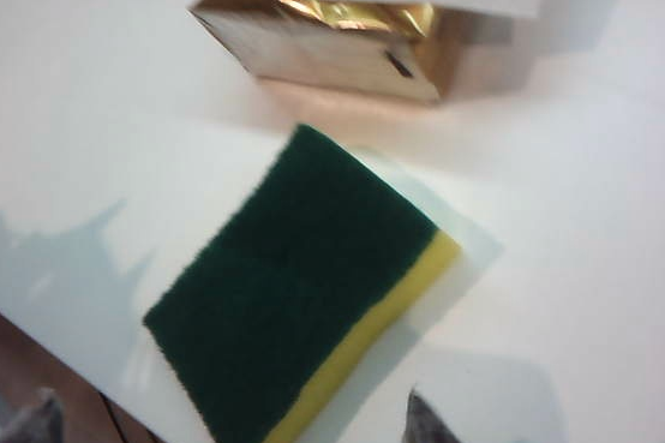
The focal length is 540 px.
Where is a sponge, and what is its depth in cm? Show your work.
Position in the image: (276, 310)
Edge pixels: (193, 401), (384, 182)
Size in the image = √((384 - 193)² + (401 - 182)²) = 291 px
Physical size ≈ 10.2 cm
Depth = focal length · physical size / size in the image = 540 · 10.2 / 291 = 18.9 cm
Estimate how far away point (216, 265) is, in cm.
20.8
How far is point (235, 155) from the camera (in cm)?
25.9
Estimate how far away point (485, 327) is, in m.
0.177
